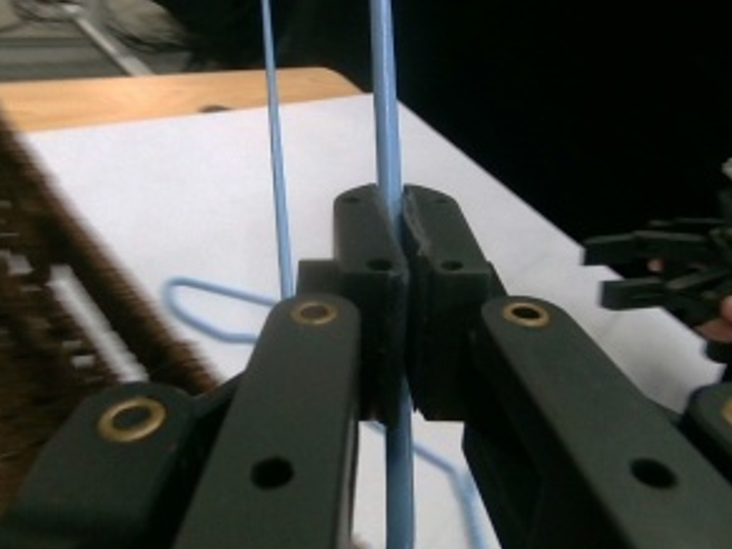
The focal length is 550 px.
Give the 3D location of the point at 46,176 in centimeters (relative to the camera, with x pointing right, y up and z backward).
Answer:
(-13.0, 4.0, -21.8)

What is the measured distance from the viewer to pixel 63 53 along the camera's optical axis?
170.1cm

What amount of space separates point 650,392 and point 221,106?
1.621 feet

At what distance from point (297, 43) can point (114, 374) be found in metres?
1.574

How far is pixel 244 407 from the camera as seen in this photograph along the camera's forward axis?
0.061 meters

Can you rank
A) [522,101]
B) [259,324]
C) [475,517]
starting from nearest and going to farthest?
[475,517], [259,324], [522,101]

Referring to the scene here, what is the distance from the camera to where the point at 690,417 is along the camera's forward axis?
63 millimetres

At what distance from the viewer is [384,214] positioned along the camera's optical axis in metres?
0.109

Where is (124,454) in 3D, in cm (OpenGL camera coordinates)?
(-2.5, -1.9, -5.6)

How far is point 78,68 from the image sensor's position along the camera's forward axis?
1678 mm

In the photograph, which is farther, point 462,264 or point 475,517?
point 475,517

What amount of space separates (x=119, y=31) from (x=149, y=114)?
168.2cm

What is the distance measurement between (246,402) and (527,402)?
0.108 feet

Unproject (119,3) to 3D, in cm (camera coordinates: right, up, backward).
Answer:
(-90.2, 98.9, -196.5)

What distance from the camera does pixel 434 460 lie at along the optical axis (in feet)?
1.100

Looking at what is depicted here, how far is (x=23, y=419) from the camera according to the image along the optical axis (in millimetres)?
248

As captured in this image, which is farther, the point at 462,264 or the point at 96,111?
the point at 96,111

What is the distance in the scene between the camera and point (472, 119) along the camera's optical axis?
1.195m

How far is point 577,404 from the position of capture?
62 mm

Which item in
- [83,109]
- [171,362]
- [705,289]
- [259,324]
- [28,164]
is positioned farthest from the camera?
[83,109]

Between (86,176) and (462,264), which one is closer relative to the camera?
(462,264)

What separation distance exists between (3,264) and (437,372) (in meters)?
0.240

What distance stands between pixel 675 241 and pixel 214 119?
0.409m
